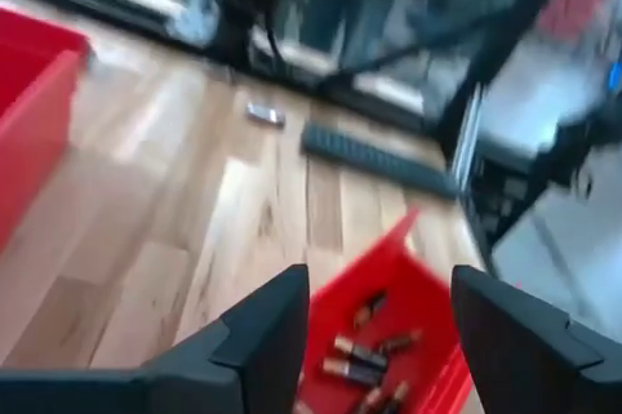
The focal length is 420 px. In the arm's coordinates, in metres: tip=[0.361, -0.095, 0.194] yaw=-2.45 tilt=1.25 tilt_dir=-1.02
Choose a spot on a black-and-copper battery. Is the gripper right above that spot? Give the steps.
Black-and-copper battery: pixel (359, 352)
Spot straight below the gripper: below the image
Gap right in the image: about 0.074 m
Gap up in the image: about 0.108 m
Image right, in the arm's axes = (cos(yaw), sin(yaw)) = (cos(-2.45), sin(-2.45)) = (-0.770, -0.638)
Image up, in the arm's axes = (-sin(yaw), cos(yaw)) = (0.638, -0.770)
Move = gap right * image right + gap up * image up = 0.074 * (-0.770, -0.638) + 0.108 * (0.638, -0.770) = (0.012, -0.130) m
New position = tip + move = (0.361, -0.095) + (0.012, -0.130) = (0.373, -0.225) m
Distance to move = sqrt(0.012^2 + (-0.130)^2) = 0.131 m
Lined up (within 0.02 m)? 0.131 >= 0.02, so no
